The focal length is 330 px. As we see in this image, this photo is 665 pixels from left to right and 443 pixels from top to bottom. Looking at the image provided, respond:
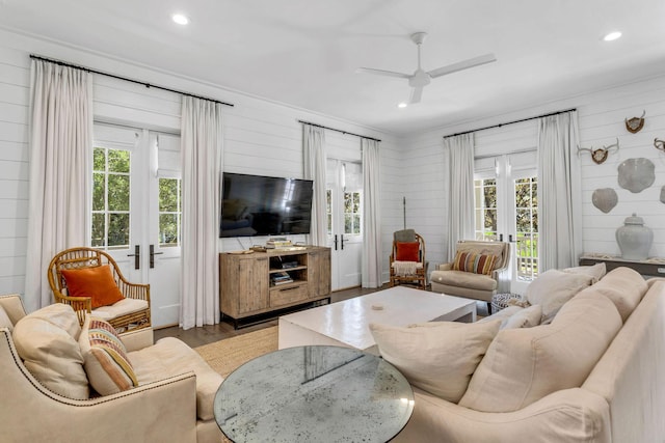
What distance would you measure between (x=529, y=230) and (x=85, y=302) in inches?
216

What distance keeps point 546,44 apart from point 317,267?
11.6 ft

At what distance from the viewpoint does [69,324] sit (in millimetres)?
1587

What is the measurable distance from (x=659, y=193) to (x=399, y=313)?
362 cm

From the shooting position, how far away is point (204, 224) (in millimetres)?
3895

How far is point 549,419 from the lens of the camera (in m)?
0.87

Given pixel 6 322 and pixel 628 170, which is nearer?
pixel 6 322

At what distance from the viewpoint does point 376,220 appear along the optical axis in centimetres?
593

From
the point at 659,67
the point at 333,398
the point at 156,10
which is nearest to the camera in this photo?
the point at 333,398

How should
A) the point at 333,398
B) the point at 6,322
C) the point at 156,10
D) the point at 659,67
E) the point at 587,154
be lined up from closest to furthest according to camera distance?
1. the point at 333,398
2. the point at 6,322
3. the point at 156,10
4. the point at 659,67
5. the point at 587,154

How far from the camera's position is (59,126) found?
3037 mm

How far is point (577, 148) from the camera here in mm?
4438

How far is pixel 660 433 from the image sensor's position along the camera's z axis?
154 centimetres

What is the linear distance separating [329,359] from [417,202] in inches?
203

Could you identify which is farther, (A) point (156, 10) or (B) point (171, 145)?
(B) point (171, 145)

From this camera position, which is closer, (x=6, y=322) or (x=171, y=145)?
(x=6, y=322)

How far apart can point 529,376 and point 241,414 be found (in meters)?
0.92

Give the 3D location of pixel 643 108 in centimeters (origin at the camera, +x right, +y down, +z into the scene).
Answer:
(376, -137, 399)

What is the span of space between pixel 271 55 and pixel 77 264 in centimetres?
277

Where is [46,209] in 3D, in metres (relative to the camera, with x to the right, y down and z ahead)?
(-2.57, -0.11, 2.96)

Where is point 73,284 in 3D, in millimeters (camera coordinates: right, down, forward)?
(-2229, 545, 2836)

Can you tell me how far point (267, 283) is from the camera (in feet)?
13.2

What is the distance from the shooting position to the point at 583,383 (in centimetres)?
101
